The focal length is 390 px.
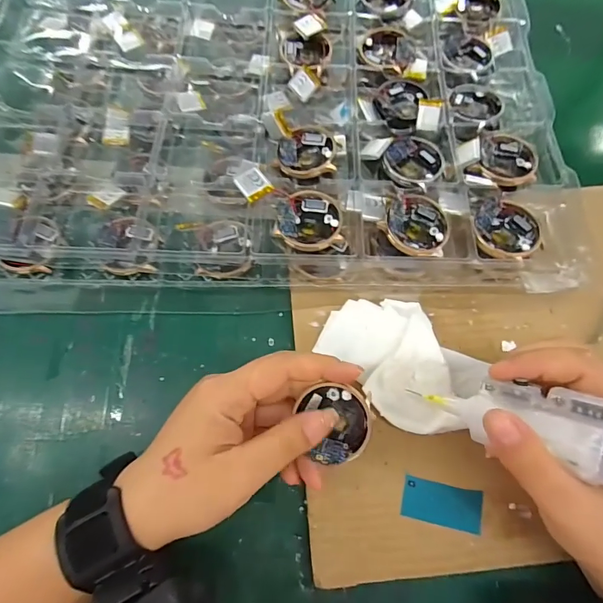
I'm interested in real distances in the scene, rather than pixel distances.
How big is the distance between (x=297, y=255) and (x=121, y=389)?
0.151 metres

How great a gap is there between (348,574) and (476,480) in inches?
3.85

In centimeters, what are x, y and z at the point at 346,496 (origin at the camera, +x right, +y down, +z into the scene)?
(2.7, 12.1, 24.3)

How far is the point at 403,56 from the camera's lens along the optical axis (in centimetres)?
32.5

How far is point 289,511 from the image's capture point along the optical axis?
24.8 cm

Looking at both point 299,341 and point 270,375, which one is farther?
point 299,341

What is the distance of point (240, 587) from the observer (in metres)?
0.235

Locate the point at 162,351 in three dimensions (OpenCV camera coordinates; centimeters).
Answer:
(-9.8, 3.5, 27.3)

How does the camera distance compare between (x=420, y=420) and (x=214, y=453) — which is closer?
(x=214, y=453)

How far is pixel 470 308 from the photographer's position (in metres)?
0.280

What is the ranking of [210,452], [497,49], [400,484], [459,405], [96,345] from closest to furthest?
[210,452] → [459,405] → [400,484] → [96,345] → [497,49]

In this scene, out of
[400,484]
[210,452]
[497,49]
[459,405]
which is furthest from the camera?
[497,49]

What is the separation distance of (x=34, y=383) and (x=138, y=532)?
0.140 m

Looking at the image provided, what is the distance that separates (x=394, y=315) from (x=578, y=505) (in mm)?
134

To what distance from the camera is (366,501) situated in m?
0.243

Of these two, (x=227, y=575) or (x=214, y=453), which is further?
(x=227, y=575)

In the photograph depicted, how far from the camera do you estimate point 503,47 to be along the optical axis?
33.9 centimetres

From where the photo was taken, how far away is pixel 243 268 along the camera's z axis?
0.272 m

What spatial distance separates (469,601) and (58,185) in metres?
0.393

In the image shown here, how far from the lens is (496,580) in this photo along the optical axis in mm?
242

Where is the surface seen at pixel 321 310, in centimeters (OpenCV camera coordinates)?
(1.3, 0.6, 27.5)

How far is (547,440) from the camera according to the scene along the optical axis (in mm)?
180

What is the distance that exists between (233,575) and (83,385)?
155 millimetres
